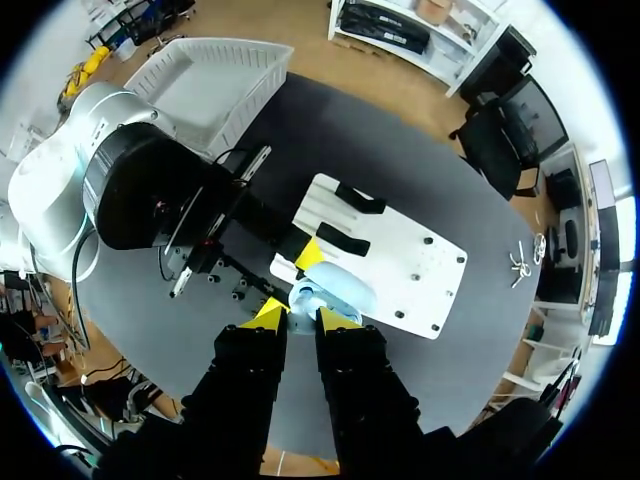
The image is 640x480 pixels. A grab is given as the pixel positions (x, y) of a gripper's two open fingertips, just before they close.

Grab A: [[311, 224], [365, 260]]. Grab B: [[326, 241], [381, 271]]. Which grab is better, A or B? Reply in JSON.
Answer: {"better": "A", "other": "finger_hits_object"}

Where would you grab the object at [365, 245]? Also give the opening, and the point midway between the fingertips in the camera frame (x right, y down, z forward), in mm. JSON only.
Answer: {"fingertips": [[312, 222], [366, 258]], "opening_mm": 88, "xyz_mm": [42, 10, 281]}

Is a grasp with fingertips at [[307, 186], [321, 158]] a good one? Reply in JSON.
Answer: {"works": false, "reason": "misses"}

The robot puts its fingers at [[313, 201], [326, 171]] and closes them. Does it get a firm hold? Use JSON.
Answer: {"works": false, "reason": "misses"}

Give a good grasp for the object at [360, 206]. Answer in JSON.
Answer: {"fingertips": [[350, 216], [361, 189]]}

